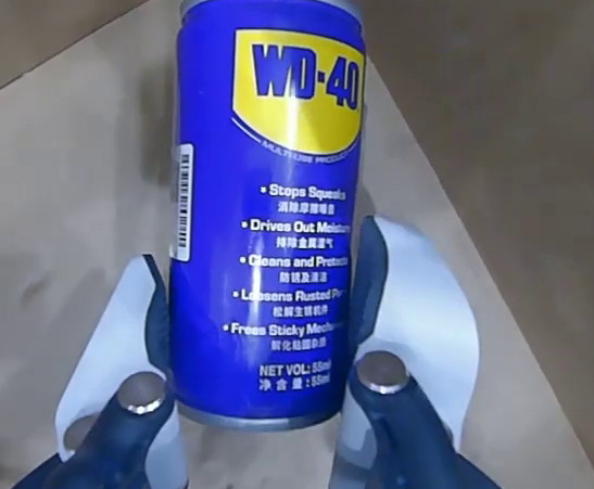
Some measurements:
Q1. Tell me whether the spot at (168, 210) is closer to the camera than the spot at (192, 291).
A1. Nope

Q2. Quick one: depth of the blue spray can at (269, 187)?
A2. About 101 millimetres

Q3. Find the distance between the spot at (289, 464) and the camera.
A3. About 183 millimetres

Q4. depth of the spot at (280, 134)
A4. About 100 millimetres

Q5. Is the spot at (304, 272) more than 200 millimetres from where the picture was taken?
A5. Nope

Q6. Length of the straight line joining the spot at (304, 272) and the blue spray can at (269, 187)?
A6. About 18 millimetres

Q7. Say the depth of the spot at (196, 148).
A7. About 104 millimetres

